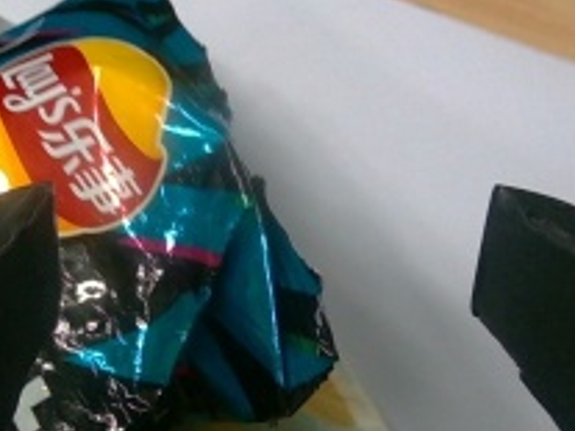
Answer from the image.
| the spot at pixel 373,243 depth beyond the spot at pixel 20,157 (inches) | 4 |
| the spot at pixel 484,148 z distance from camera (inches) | 10 |
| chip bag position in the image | 95,207 |
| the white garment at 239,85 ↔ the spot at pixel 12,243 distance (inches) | Can't see any white garment. |
